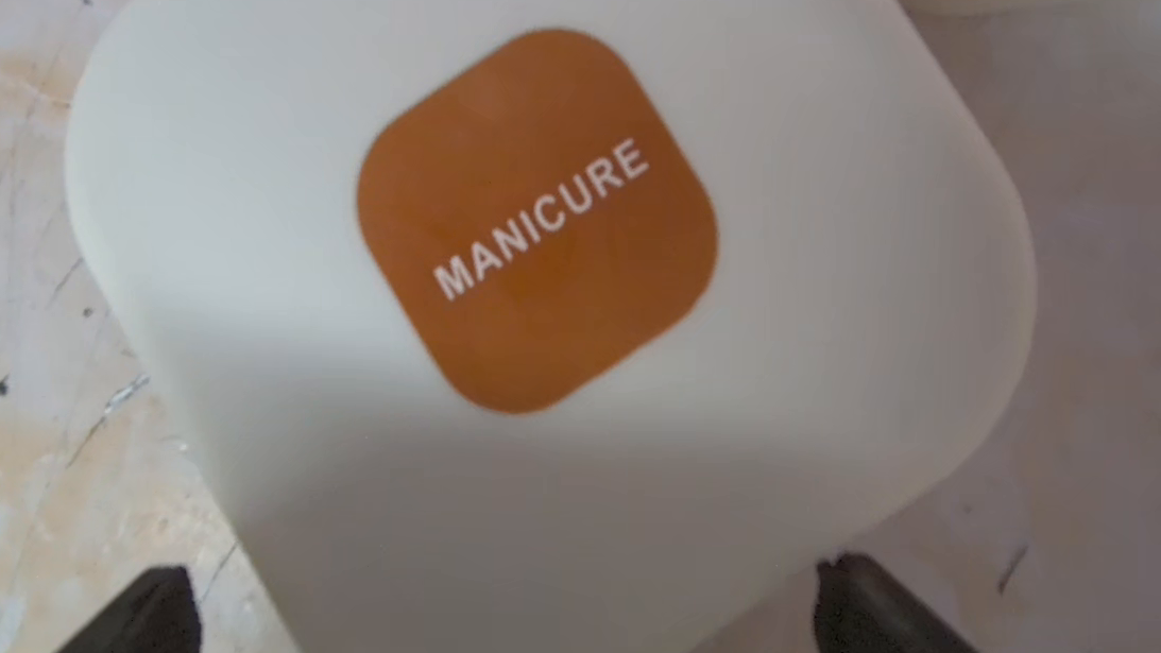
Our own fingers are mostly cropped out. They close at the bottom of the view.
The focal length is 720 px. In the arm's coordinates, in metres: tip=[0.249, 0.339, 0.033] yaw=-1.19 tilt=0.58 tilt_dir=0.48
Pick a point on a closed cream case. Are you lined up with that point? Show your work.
Closed cream case: pixel (550, 221)
Spot straight below the gripper: (505, 568)
Offset right in the picture ≈ 0.007 m
Offset up in the picture ≈ 0.050 m
Picture right, in the arm's axes = (cos(yaw), sin(yaw)) = (cos(-1.19), sin(-1.19)) = (0.372, -0.928)
Picture up, in the arm's axes = (-sin(yaw), cos(yaw)) = (0.928, 0.372)
Move = offset right × picture right + offset up × picture up = 0.007 × (0.372, -0.928) + 0.050 × (0.928, 0.372) = (0.049, 0.012) m
New position = tip + move = (0.249, 0.339) + (0.049, 0.012) = (0.298, 0.351) m
Length of the move = √(0.049² + 0.012²) = 0.050 m
Lined up (within 0.02 m)? 0.050 ≥ 0.02, so no
